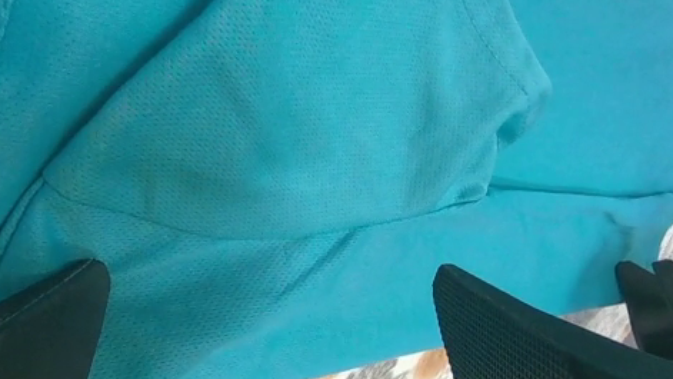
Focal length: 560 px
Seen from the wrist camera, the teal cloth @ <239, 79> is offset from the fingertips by 0.7 cm to the left.
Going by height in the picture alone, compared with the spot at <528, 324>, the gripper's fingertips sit higher.
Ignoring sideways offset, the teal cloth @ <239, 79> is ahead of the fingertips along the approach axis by 3.4 cm.
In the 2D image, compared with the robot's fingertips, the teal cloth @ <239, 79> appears higher.
